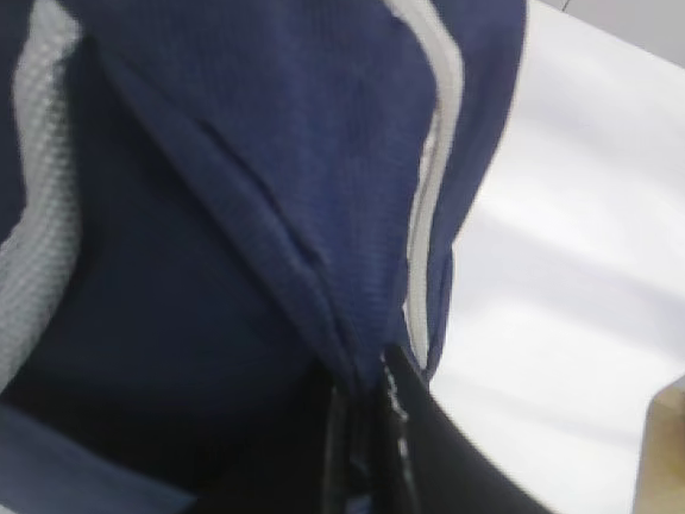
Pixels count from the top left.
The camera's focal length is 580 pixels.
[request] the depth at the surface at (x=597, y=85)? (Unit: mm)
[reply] 532 millimeters
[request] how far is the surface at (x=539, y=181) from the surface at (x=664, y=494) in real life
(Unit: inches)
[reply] 36.1 inches
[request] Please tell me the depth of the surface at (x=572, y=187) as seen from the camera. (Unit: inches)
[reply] 16.9 inches
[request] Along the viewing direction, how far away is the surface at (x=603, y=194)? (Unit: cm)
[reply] 43.2 centimeters
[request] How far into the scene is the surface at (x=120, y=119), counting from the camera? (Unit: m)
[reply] 0.088 meters
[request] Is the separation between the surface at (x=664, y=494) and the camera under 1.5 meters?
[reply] Yes
